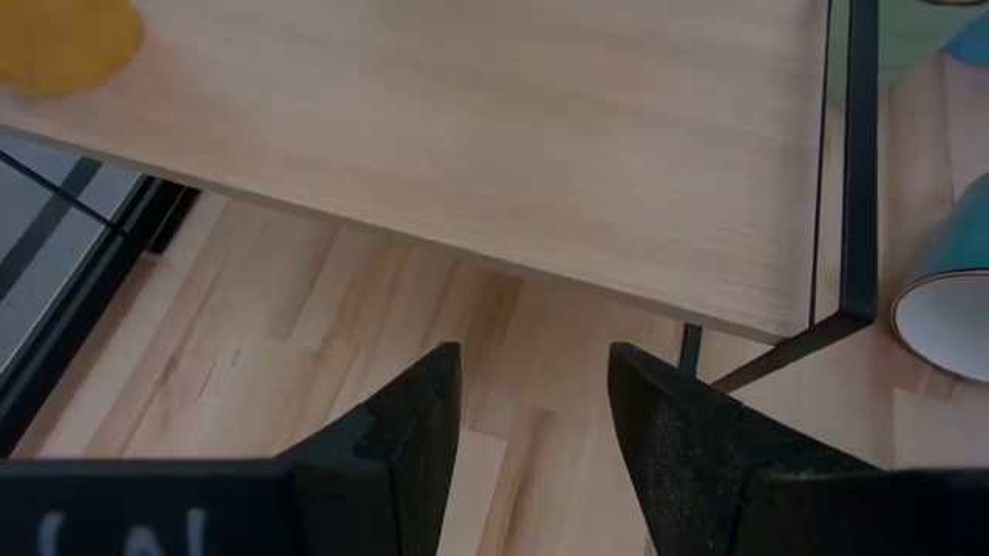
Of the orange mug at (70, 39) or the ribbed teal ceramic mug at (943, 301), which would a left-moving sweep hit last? the orange mug
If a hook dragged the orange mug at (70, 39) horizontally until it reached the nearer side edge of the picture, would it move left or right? left
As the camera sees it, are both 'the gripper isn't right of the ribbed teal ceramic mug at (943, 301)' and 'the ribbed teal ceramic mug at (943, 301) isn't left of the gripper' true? yes
